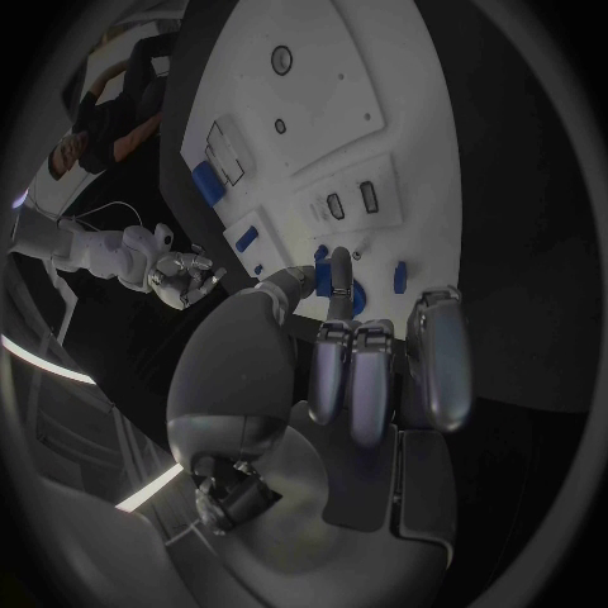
Q1. Need depth of the surface at <414, 293> from the camera. Use centimetres.
A1. Around 18 centimeters.

Q2. Need depth of the surface at <345, 242> from the camera. Use centimetres.
A2. Around 20 centimeters.

Q3. Need depth of the surface at <248, 165> from the camera. Use centimetres.
A3. Around 18 centimeters.

